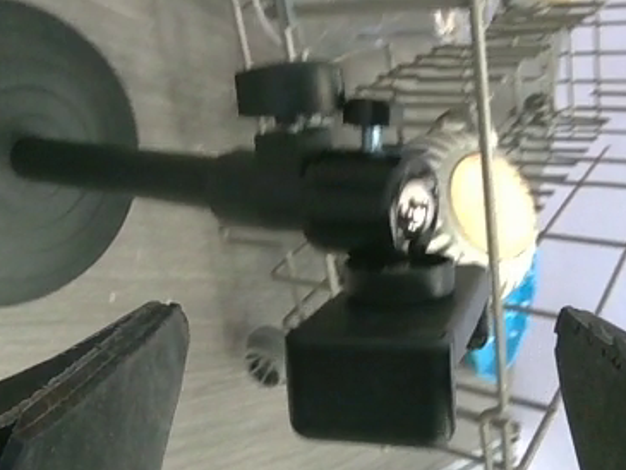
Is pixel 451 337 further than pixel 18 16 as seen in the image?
No

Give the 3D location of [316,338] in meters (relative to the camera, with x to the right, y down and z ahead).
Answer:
(0.001, 0.022, 0.143)

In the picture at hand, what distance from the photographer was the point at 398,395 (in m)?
0.136

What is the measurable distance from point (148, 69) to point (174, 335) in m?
0.201

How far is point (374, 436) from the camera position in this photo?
139 mm

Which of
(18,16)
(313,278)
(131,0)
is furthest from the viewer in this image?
(313,278)

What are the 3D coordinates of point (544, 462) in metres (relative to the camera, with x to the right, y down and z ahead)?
(0.303, 0.298, 0.854)

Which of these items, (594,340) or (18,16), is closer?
(594,340)

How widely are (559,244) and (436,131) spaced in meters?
0.553

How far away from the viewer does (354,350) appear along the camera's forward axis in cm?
13.9

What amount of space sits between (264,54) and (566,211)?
613mm

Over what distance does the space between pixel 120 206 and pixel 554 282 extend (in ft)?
2.267

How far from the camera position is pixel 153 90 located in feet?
1.038

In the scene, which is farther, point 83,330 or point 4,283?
point 83,330

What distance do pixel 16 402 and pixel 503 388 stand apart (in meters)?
0.226

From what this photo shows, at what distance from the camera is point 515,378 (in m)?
0.881

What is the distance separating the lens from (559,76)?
2.793ft

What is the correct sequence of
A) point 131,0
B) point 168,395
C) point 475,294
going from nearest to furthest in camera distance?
point 168,395
point 475,294
point 131,0

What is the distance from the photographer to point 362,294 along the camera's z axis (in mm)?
158

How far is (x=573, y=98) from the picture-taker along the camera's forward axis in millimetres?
847

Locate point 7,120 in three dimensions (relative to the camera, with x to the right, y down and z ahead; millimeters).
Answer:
(-105, -39, 243)

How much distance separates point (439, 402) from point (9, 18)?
20.3cm

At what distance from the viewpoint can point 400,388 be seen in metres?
0.135
